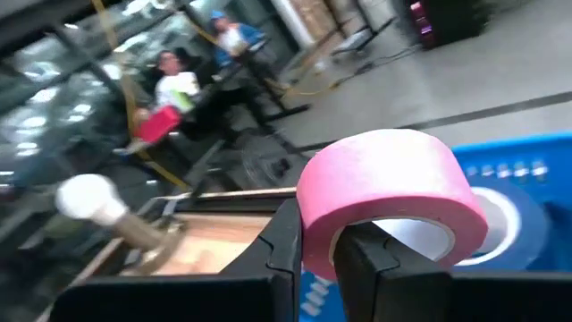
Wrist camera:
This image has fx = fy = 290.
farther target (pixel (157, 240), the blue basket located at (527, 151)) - Pixel (157, 240)
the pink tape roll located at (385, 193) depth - 8 cm
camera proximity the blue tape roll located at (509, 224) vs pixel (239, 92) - The blue tape roll located at (509, 224)
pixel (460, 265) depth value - 11 cm
